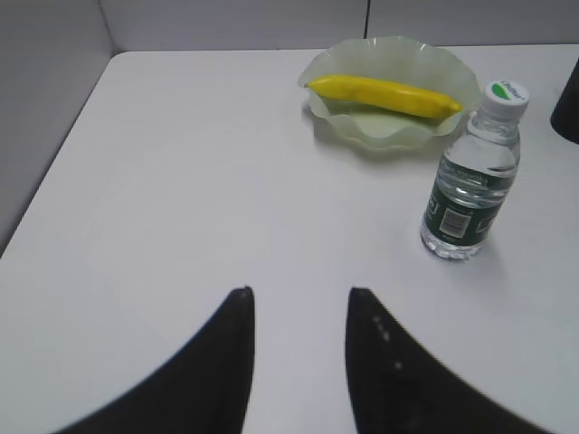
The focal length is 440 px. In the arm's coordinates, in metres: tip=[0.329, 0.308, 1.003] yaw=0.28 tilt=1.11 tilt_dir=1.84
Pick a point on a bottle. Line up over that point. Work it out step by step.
Bottle: pixel (479, 165)
Spot straight below the gripper: below the picture
Error right in the picture ~ 0.145 m
Error up in the picture ~ 0.200 m
Picture right, in the arm's axes = (cos(yaw), sin(yaw)) = (cos(0.28), sin(0.28)) = (0.961, 0.276)
Picture up, in the arm's axes = (-sin(yaw), cos(yaw)) = (-0.276, 0.961)
Move = error right * picture right + error up * picture up = 0.145 * (0.961, 0.276) + 0.200 * (-0.276, 0.961) = (0.084, 0.232) m
Target = tip + move = (0.329, 0.308) + (0.084, 0.232) = (0.413, 0.540) m
Distance to move = sqrt(0.084**2 + 0.232**2) = 0.247 m
Lined up to begin with (within 0.02 m)? 0.247 >= 0.02, so no
